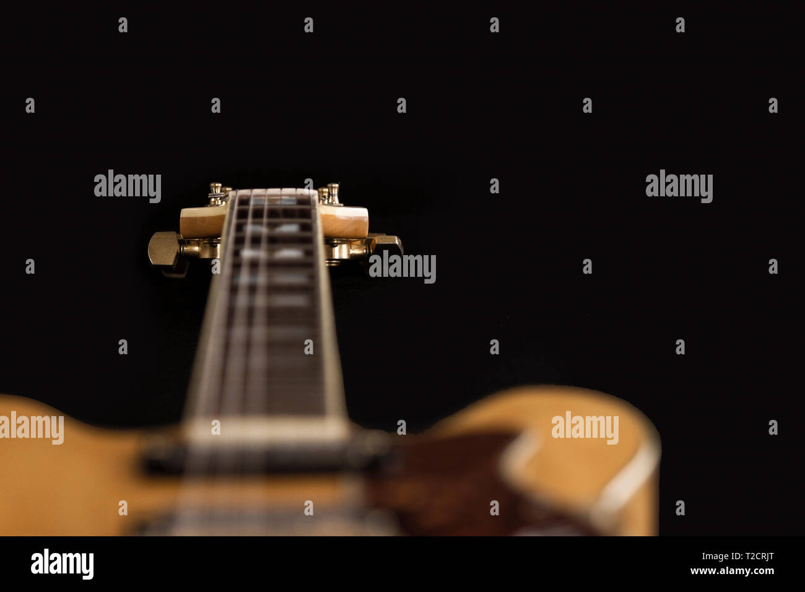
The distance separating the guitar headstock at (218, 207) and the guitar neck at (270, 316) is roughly 0.11 m.
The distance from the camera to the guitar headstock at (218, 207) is 0.48 m.
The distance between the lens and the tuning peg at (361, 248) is 0.50 m.
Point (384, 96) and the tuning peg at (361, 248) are 0.12 m apart.
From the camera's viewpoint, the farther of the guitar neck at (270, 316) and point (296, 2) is point (296, 2).
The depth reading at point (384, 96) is 0.57 m.
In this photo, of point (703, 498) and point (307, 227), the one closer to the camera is point (307, 227).
